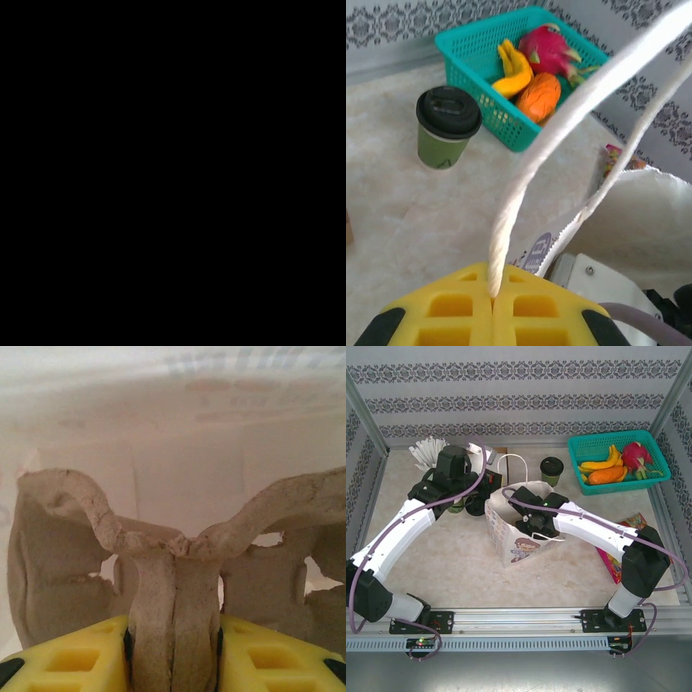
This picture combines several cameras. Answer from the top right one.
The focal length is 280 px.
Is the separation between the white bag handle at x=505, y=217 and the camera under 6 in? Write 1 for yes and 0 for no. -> 1
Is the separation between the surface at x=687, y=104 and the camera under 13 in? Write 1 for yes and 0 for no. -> 0
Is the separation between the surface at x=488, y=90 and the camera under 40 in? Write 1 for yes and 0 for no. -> 1
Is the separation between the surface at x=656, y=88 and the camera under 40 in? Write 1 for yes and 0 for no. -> 1
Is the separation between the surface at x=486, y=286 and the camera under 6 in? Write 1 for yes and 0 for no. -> 1
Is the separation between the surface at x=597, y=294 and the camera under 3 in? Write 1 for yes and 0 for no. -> 0
